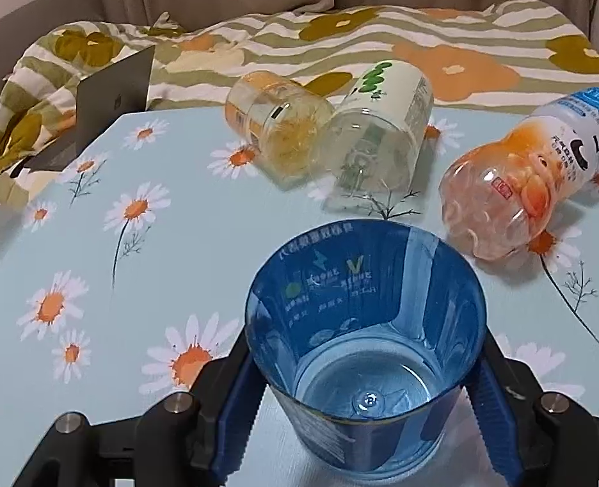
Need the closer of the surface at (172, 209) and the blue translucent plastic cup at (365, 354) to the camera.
The blue translucent plastic cup at (365, 354).
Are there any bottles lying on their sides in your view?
Yes, there are plastic bottles lying on their sides.
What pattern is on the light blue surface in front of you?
It has white daisy-like flowers with orange centers and thin dark stems.
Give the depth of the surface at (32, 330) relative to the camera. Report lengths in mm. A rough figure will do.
227 millimeters.
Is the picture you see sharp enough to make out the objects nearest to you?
Yes, reasonably sharp.
